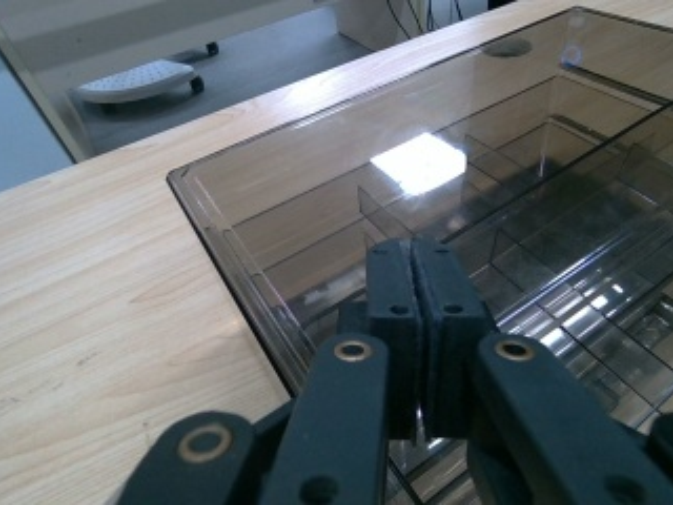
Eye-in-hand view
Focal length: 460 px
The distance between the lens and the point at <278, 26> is 210.8 cm.
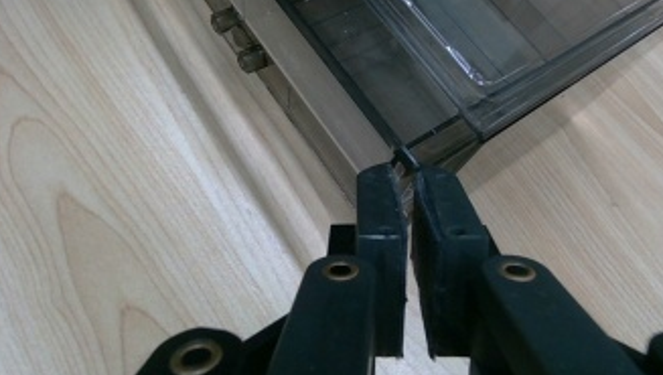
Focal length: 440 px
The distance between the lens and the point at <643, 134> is 23.3 cm.
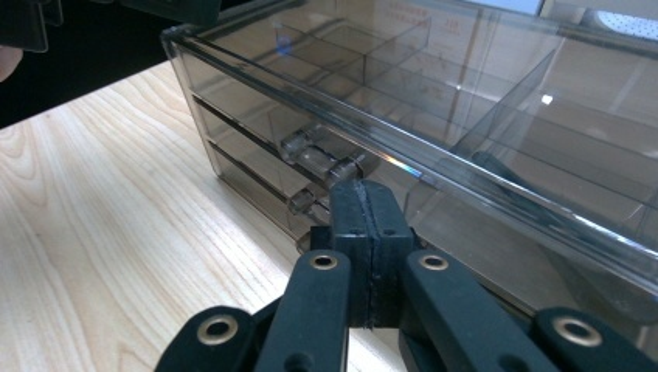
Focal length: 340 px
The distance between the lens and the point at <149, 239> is 21.5 cm.
